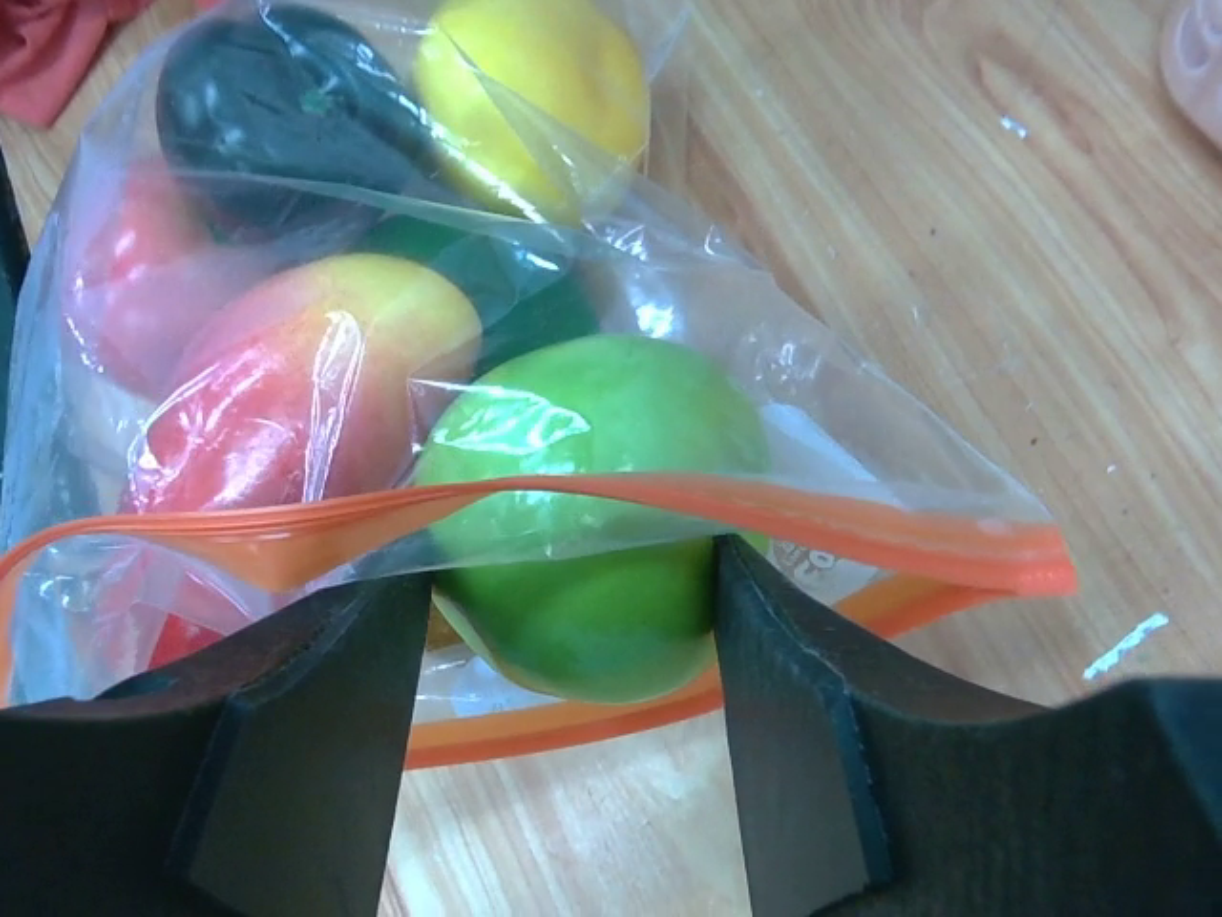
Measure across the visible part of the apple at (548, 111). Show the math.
Actual size ≈ 6.7 cm
Opposite edges: (426, 111), (650, 111)
Size in pixels = 650 - 426 = 224 px
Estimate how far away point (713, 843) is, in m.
0.215
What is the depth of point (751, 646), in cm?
10.4
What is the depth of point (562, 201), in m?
0.218
